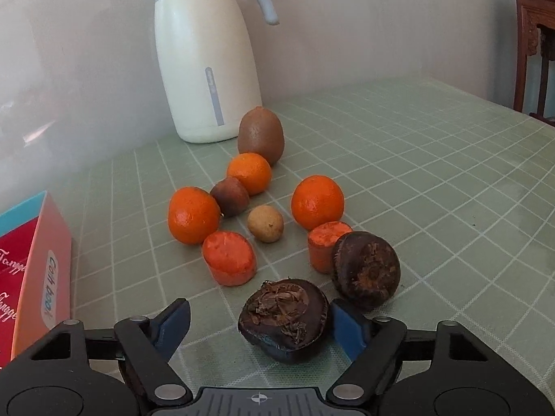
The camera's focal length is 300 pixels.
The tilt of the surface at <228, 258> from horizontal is 39 degrees.
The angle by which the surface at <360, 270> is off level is 38 degrees.
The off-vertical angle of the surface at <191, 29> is 10 degrees.
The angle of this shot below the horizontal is 35 degrees.
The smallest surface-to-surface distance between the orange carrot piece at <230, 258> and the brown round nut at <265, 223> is 1.7 centimetres.
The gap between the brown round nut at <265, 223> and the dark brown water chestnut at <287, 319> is 5.9 centimetres.
